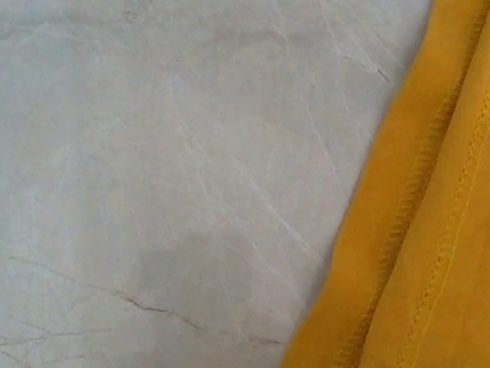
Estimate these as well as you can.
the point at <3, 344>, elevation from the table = 0.0cm.
